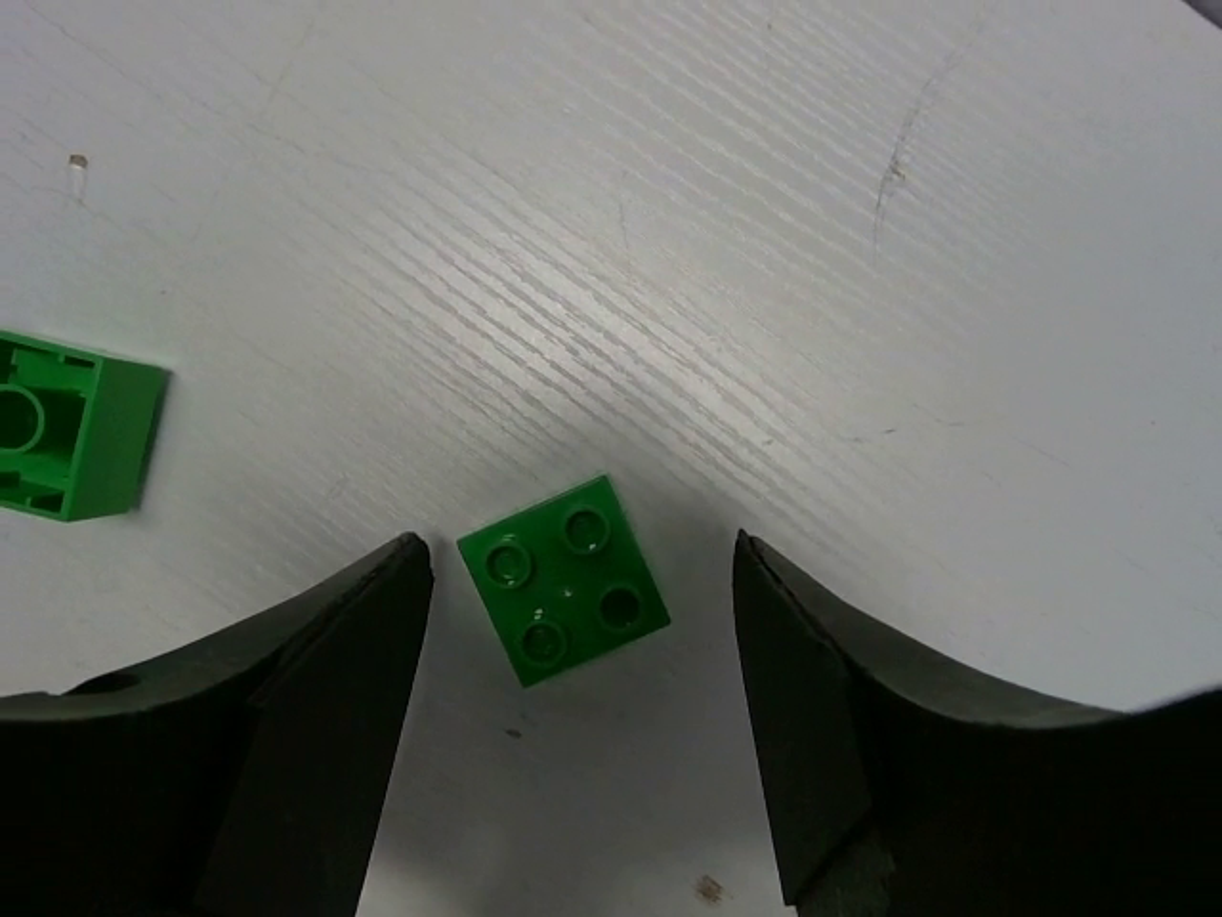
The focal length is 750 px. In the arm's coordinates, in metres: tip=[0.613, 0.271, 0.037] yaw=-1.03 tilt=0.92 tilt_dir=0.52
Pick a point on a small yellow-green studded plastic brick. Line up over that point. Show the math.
Small yellow-green studded plastic brick: pixel (562, 577)
Spot straight below the gripper: (580, 552)
Offset right in the image ≈ -0.003 m
Offset up in the image ≈ -0.004 m
Image right, in the arm's axes = (cos(yaw), sin(yaw)) = (cos(-1.03), sin(-1.03)) = (0.515, -0.857)
Image up, in the arm's axes = (-sin(yaw), cos(yaw)) = (0.857, 0.515)
Move = offset right * image right + offset up * image up = -0.003 * (0.515, -0.857) + (-0.004) * (0.857, 0.515) = (-0.005, 0.001) m
New position = tip + move = (0.613, 0.271) + (-0.005, 0.001) = (0.608, 0.272) m
Length of the move = sqrt((-0.005)^2 + 0.001^2) = 0.005 m
Lined up before moving (within 0.02 m)? 0.005 < 0.02, so yes
